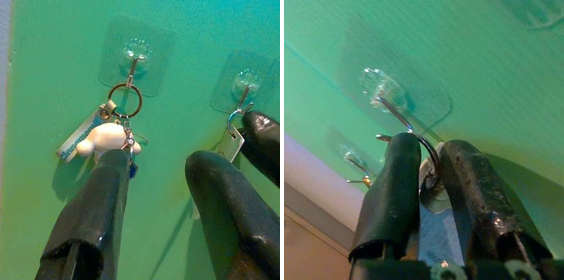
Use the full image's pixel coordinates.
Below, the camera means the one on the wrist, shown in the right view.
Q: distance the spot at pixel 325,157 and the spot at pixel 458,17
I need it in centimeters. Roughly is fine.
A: 23 centimeters.
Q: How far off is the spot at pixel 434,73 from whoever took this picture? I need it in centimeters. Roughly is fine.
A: 10 centimeters.
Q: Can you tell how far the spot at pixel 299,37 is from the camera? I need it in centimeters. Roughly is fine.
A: 13 centimeters.
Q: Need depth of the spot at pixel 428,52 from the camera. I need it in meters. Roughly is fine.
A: 0.09 meters.
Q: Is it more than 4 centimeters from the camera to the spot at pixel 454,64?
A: Yes.
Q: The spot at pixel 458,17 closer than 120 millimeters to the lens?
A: Yes.
